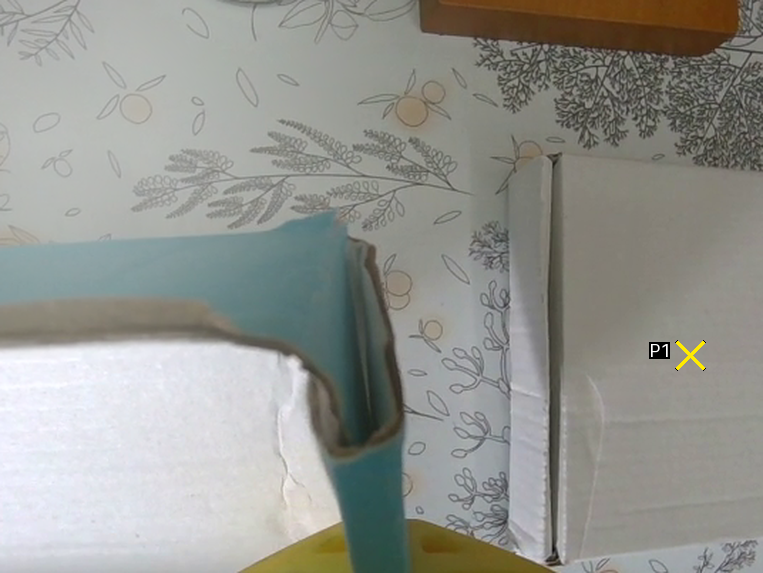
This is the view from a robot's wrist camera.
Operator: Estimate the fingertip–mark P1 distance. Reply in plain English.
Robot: The gap is 14.0 centimetres.
